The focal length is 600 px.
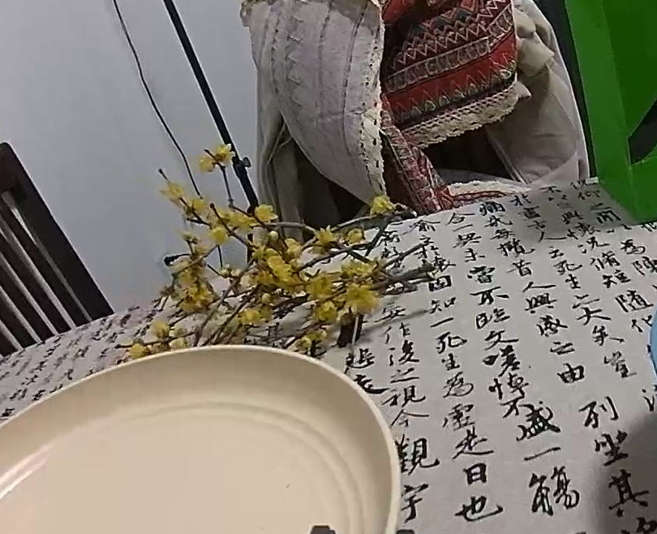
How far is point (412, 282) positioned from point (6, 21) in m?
1.280

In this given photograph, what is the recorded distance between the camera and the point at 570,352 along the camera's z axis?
0.329 metres

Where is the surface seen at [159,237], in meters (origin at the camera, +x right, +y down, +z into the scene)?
(-0.476, -0.096, 1.674)

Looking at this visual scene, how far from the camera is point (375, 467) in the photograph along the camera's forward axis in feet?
0.526

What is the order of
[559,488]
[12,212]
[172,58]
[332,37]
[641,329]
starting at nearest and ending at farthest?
[559,488] → [641,329] → [332,37] → [12,212] → [172,58]

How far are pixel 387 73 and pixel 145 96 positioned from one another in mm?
1096

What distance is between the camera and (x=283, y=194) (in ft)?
3.879

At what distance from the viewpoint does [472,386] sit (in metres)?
0.333

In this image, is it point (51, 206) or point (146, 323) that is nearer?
point (146, 323)

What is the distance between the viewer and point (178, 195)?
0.516 metres

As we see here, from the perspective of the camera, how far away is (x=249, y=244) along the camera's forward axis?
0.424m

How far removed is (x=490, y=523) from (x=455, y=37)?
836 millimetres

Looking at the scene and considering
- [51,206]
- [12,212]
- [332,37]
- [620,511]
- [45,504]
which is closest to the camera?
[45,504]

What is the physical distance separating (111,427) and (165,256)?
1493mm

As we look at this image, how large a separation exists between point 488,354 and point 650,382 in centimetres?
10.1

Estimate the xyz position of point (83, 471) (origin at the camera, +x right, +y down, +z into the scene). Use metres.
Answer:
(-0.097, 0.076, 0.213)

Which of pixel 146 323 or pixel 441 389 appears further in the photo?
pixel 146 323

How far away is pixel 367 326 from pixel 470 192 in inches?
23.03

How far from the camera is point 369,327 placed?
0.427 m

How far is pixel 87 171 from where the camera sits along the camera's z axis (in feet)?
4.696

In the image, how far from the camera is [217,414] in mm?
220

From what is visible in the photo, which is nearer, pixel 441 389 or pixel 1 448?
pixel 1 448

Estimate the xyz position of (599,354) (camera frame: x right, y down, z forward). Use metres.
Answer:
(0.155, 0.045, 0.319)
